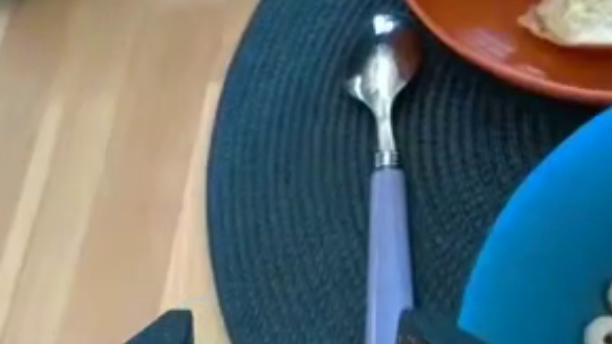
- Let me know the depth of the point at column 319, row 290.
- Roughly 10.3 inches
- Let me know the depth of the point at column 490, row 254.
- Roughly 7.4 inches
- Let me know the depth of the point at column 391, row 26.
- Roughly 11.9 inches
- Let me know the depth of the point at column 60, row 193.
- Roughly 12.8 inches
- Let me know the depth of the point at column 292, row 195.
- Roughly 11.2 inches
